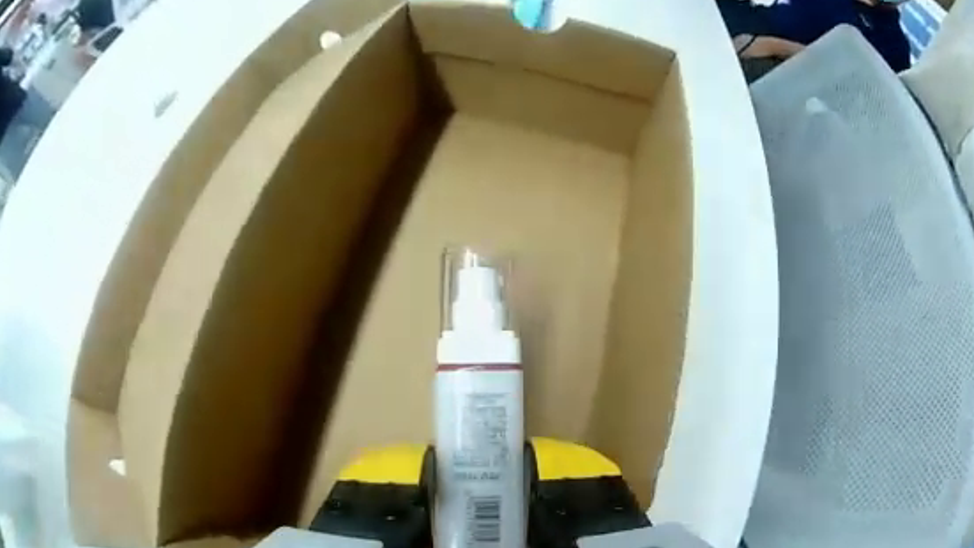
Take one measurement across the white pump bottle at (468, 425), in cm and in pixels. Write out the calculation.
True size ~ 2.8 cm
Edge pixels: (433, 425), (524, 425)
Apparent size = 524 - 433 = 91 px
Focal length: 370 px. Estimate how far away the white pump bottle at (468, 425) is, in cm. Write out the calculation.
Depth = focal length * true size / apparent size = 370 * 2.8 / 91 = 11.4 cm
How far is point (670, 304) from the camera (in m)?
0.118
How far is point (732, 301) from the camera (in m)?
0.200
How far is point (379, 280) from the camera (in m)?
0.199
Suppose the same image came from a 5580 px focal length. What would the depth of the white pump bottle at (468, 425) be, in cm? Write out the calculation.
Depth = focal length * true size / apparent size = 5580 * 2.8 / 91 = 171.7 cm
